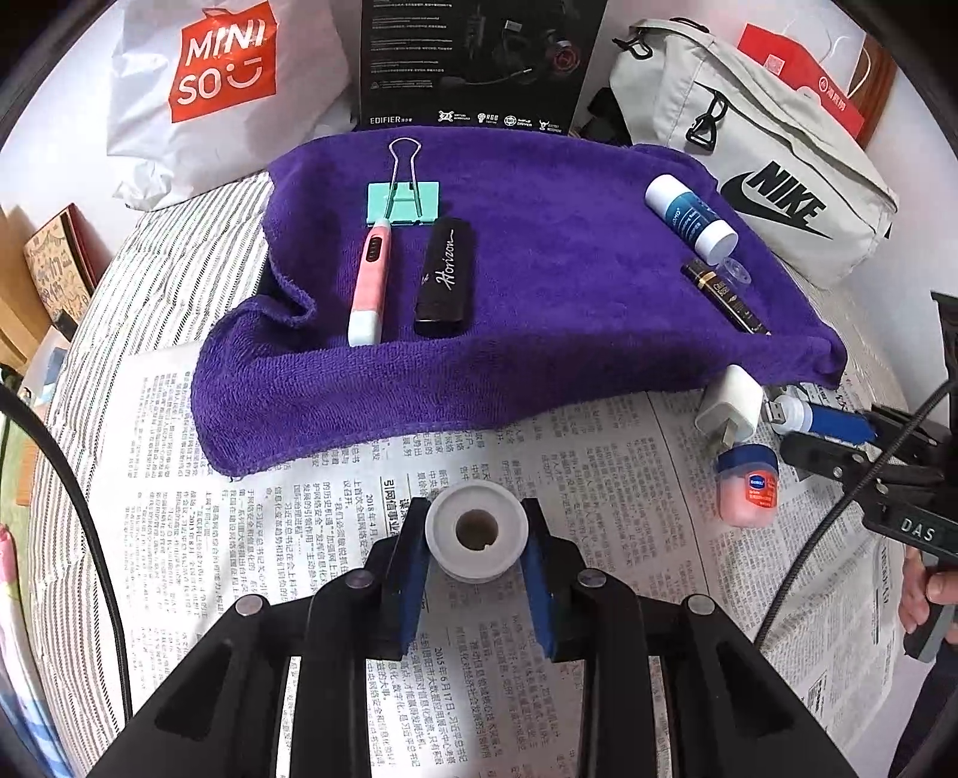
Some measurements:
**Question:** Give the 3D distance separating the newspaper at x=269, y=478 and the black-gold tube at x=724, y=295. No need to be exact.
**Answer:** About 0.27 m.

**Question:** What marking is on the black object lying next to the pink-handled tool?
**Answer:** The word "Horizon" in white script

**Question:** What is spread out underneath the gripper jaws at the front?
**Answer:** Newspaper over a striped cloth

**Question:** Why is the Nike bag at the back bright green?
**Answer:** The Nike bag isn't green; it is a pale grey or off-white colour.

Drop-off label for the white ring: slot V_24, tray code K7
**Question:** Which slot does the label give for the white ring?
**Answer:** The label gives slot V_24 for the white ring.

